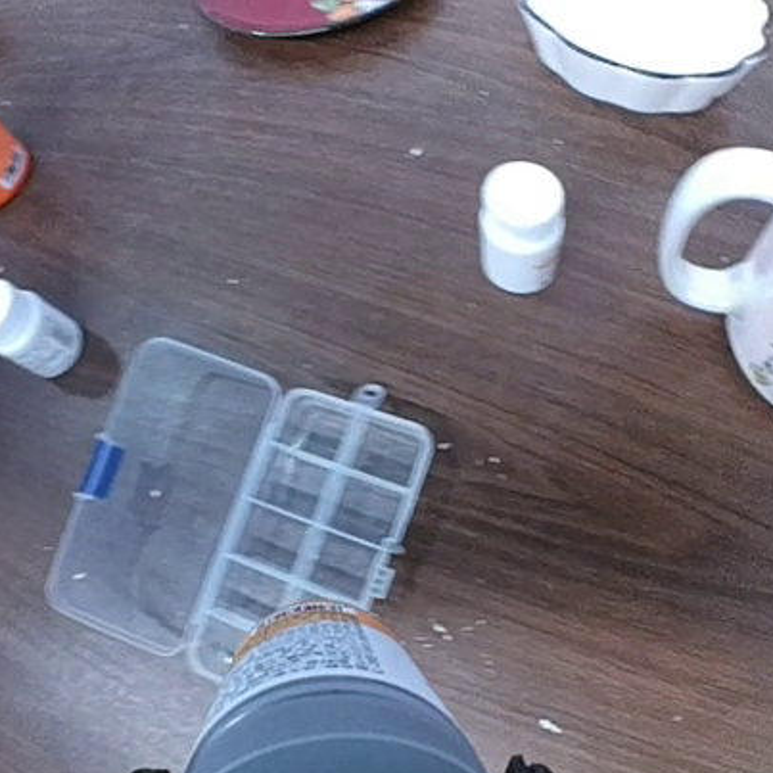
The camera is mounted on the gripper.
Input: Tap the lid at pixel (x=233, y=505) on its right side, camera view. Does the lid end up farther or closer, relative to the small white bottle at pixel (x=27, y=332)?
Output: closer
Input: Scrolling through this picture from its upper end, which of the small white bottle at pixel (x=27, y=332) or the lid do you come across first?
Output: the small white bottle
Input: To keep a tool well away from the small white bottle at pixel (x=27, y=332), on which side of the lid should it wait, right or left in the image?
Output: right
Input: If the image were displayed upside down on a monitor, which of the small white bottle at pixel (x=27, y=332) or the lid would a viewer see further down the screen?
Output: the small white bottle
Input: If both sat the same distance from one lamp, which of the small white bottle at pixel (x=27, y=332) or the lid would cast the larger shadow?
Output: the lid
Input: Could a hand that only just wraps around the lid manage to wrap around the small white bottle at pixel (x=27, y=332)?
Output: yes
